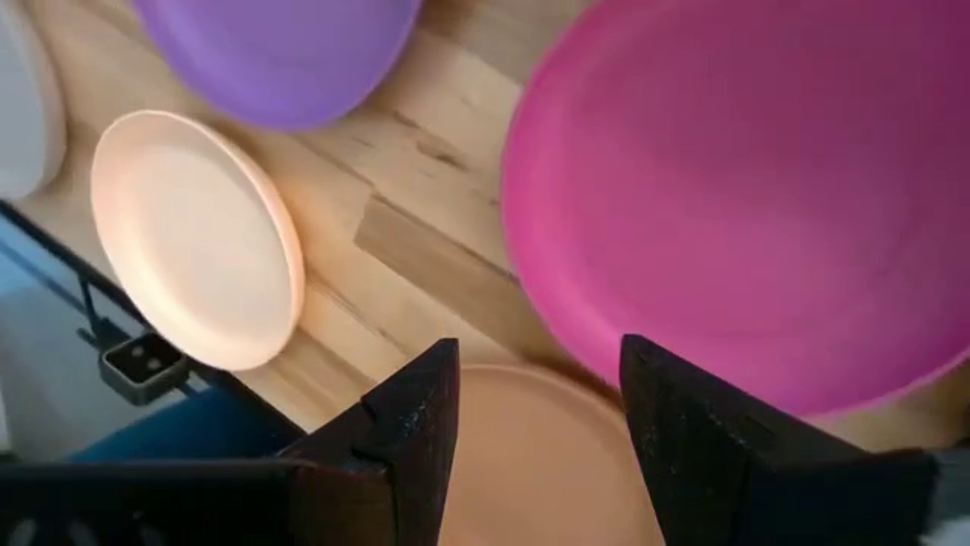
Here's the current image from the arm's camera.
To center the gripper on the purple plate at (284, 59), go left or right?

left

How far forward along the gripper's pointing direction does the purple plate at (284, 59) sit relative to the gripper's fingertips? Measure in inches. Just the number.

7.9

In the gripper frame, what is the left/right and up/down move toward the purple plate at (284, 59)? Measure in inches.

left 5.1, up 2.8

